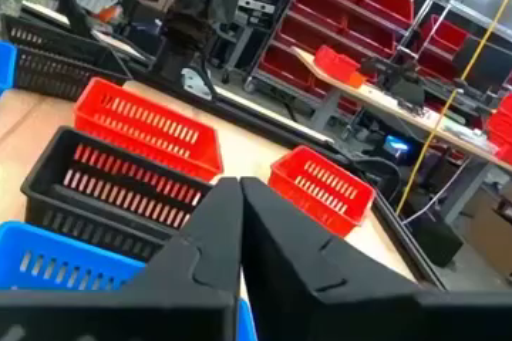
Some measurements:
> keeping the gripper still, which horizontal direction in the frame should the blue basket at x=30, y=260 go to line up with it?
Right.
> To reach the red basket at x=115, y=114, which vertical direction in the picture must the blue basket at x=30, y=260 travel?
Up.
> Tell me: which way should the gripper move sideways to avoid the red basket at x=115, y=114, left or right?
Right.
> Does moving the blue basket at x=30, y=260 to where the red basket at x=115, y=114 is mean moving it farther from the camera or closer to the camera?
Farther.
